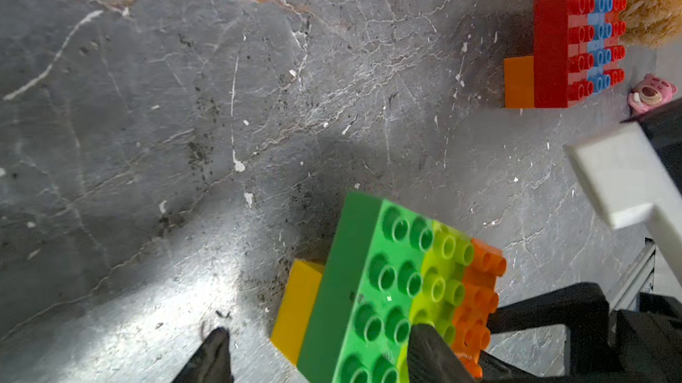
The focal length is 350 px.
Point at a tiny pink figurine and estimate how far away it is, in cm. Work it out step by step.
Position in the image: (650, 94)
Edge pixels: (627, 102), (670, 82)
Size in the image = sqrt((670 - 627)**2 + (102 - 82)**2) = 47 px
Real size ~ 5.4 cm
Distance = focal length * real size / size in the image = 350 * 5.4 / 47 = 40.2 cm
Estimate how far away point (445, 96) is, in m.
0.20
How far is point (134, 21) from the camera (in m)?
0.11
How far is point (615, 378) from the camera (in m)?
0.12
